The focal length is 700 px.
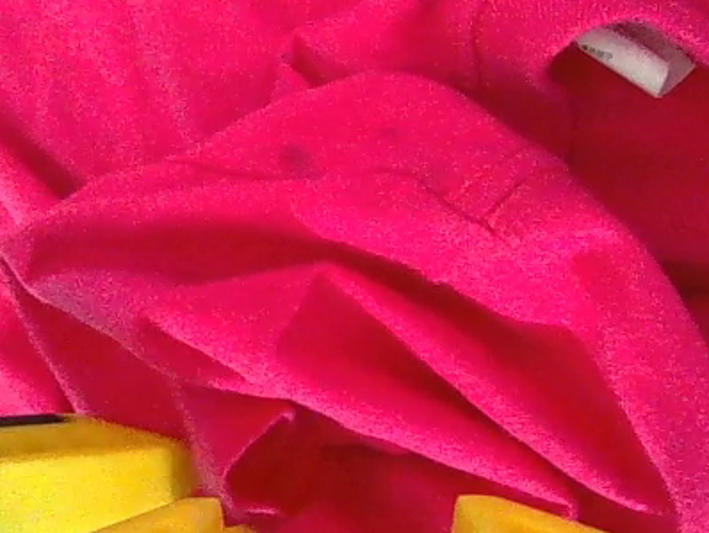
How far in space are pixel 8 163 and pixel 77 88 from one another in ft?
0.16

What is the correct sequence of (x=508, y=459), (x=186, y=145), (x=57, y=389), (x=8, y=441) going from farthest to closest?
(x=57, y=389)
(x=186, y=145)
(x=8, y=441)
(x=508, y=459)

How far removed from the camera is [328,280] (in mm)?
148

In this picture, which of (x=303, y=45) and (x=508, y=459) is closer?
(x=508, y=459)

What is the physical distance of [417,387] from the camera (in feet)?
0.48

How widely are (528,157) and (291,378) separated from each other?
0.209 ft

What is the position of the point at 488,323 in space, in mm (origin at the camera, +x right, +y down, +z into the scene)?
(27, 12, 143)

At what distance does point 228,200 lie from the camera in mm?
152

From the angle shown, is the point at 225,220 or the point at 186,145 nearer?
the point at 225,220

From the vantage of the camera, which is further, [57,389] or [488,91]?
[57,389]

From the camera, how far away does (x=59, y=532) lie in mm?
165

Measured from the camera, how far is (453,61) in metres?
0.16

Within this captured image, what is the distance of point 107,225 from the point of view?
6.22 inches

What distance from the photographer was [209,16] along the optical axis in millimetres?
217

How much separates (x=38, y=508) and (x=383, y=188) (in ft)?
0.36

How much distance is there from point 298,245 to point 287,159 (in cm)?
2.3

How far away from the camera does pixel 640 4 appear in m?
0.12

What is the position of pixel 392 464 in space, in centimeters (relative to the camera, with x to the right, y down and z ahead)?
(0.9, 4.8, 17.2)

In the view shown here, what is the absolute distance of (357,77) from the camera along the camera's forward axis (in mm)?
166

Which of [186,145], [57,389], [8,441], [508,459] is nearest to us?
[508,459]

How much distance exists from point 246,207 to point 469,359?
0.06m

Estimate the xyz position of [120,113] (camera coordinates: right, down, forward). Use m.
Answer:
(-0.086, -0.056, 0.252)

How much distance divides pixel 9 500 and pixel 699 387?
0.15m
